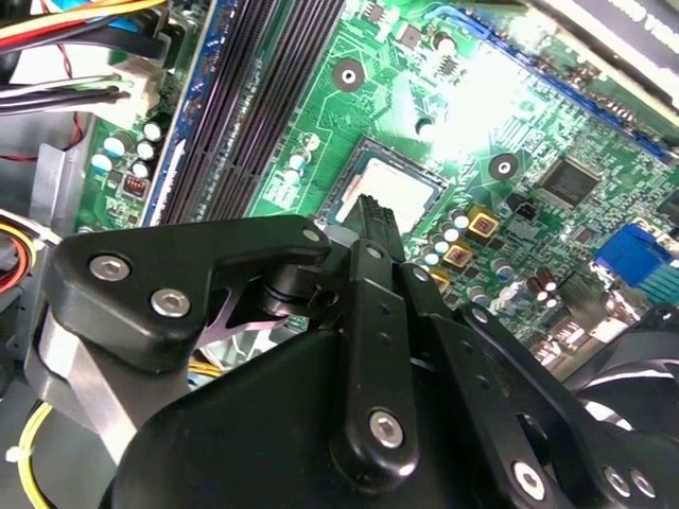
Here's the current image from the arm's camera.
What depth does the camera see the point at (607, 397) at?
The camera's distance to the point at (607, 397) comes out to 163 millimeters.
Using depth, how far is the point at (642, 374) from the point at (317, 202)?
The actual distance between the point at (642, 374) and the point at (317, 202) is close to 147 millimeters.
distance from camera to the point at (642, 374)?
Looking through the camera, the point at (642, 374) is about 160 millimeters away.
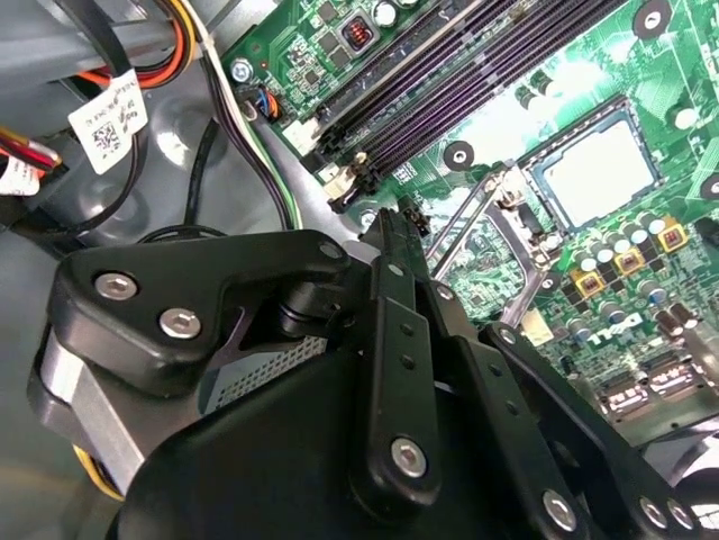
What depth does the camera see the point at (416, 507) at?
The camera's distance to the point at (416, 507) comes out to 59 millimeters.
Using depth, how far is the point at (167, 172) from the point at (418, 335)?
The actual distance between the point at (167, 172) and the point at (418, 335) is close to 142 millimeters.
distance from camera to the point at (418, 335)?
Looking through the camera, the point at (418, 335) is about 93 millimeters away.
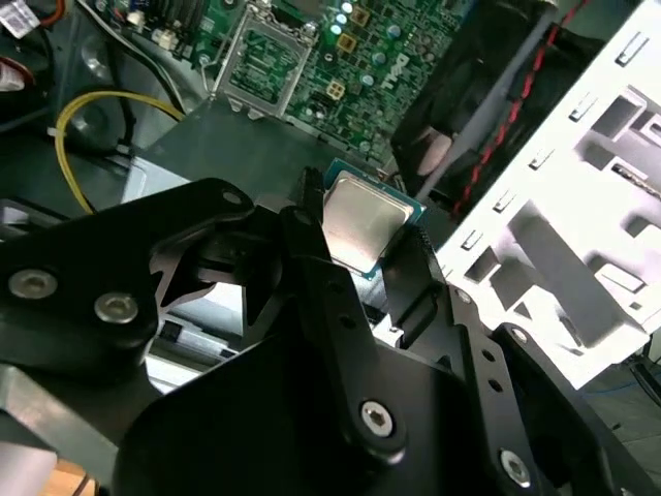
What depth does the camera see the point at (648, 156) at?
The camera's distance to the point at (648, 156) comes out to 331 millimeters.
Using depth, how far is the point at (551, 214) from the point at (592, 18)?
The actual distance between the point at (551, 214) and the point at (592, 18) is close to 235 millimeters.
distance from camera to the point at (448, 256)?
Looking through the camera, the point at (448, 256) is about 187 millimeters away.
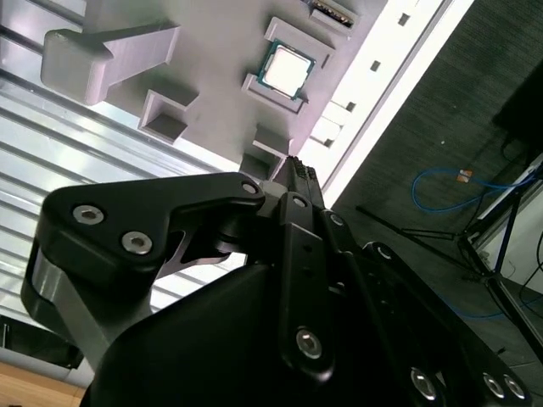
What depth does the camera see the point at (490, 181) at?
The camera's distance to the point at (490, 181) comes out to 1242 millimeters.
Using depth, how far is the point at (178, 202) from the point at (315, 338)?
The actual distance between the point at (178, 202) and the point at (315, 338) is close to 52 millimeters.
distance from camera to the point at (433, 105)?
Looking through the camera, the point at (433, 105) is about 1123 millimeters away.
